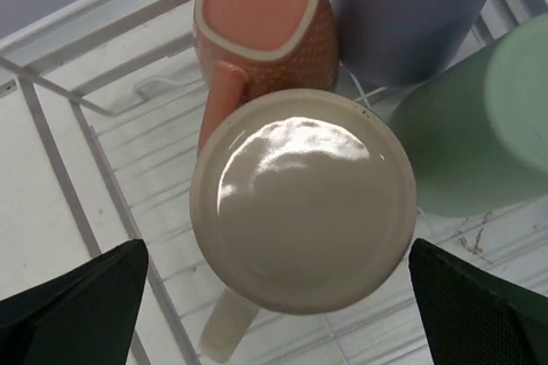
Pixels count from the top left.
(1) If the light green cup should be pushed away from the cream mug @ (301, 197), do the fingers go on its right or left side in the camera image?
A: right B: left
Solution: B: left
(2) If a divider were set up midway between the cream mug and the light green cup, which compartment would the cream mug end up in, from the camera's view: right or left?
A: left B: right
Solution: A: left
